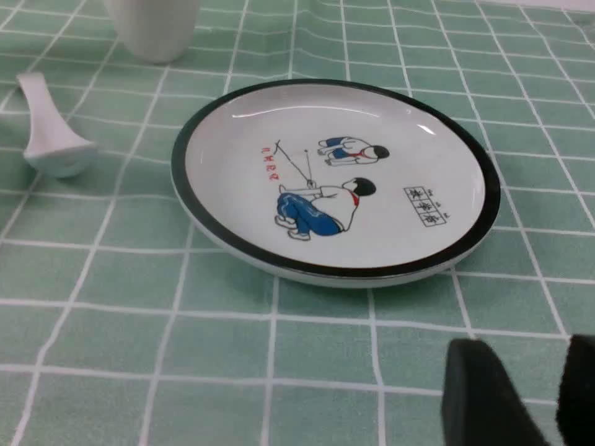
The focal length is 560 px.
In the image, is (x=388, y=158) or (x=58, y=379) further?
(x=388, y=158)

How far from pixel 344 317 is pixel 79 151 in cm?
19.6

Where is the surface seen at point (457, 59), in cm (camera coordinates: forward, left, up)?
(50.3, -14.3, 14.7)

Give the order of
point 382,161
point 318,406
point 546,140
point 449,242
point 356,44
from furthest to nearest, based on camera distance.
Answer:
point 356,44 → point 546,140 → point 382,161 → point 449,242 → point 318,406

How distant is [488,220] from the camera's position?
1.016 feet

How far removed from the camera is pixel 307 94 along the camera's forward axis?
404mm

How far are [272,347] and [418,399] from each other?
71mm

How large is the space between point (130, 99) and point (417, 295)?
0.254 metres

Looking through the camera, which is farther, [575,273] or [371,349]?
[575,273]

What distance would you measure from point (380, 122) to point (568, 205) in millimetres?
137

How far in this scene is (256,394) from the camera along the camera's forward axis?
0.806ft

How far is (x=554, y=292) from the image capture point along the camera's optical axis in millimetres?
304

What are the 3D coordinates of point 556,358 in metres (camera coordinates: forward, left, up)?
(0.271, -0.127, -0.067)

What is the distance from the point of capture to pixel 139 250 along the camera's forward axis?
30.5 centimetres

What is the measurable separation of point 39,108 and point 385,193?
237 mm

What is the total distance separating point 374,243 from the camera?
0.315 m

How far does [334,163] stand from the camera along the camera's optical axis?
0.368m

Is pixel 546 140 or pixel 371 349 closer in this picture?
pixel 371 349

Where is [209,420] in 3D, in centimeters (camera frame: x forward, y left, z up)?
(23.6, 3.6, -8.2)

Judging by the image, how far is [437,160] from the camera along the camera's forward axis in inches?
14.49

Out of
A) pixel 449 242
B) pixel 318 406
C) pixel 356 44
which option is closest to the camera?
pixel 318 406

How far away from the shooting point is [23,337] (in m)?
0.260

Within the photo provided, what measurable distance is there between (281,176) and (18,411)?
19.0 centimetres
